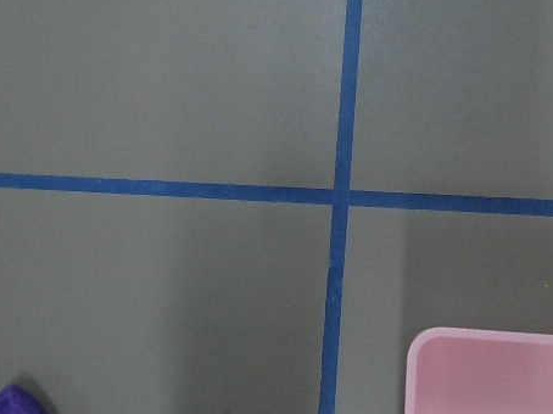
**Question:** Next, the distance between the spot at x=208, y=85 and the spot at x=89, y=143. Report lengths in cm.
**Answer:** 9.0

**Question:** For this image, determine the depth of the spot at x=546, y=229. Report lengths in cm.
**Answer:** 33.3

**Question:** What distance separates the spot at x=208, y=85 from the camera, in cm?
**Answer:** 38.1

